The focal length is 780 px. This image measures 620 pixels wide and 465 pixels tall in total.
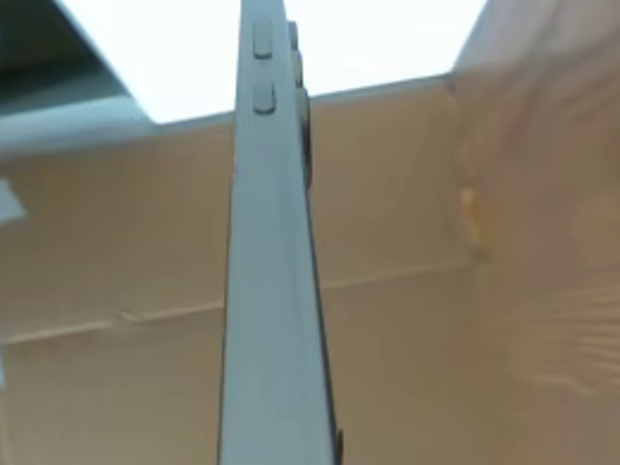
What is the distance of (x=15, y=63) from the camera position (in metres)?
0.924

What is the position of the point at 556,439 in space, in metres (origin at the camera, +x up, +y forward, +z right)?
(-0.186, 0.700, 0.219)

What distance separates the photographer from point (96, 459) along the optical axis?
0.858m

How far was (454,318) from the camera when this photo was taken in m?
0.874

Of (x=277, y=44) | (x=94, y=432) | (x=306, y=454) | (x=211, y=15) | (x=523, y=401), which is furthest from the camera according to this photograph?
(x=94, y=432)

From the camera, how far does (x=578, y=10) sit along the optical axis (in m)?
0.506

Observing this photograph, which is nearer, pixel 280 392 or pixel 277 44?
pixel 280 392

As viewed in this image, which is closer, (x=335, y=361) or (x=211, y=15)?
(x=211, y=15)

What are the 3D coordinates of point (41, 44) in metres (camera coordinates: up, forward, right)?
(0.229, 0.927, -0.327)

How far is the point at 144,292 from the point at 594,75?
1.834 ft

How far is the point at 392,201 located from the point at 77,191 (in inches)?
14.49

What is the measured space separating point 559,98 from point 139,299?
52.0cm

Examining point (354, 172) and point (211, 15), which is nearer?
point (211, 15)

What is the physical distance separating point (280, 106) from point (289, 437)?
62 millimetres

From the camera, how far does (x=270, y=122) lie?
0.394 ft

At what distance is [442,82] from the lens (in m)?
0.911

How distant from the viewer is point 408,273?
882mm

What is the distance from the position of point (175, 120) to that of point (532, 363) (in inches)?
18.89

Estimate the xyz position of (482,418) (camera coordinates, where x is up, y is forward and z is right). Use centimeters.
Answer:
(-20.4, 85.7, 18.8)

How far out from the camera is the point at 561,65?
548 millimetres

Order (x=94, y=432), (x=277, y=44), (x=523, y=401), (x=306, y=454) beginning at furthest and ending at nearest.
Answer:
(x=94, y=432) → (x=523, y=401) → (x=277, y=44) → (x=306, y=454)

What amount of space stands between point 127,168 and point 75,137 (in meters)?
0.076

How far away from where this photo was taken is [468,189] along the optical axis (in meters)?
0.879
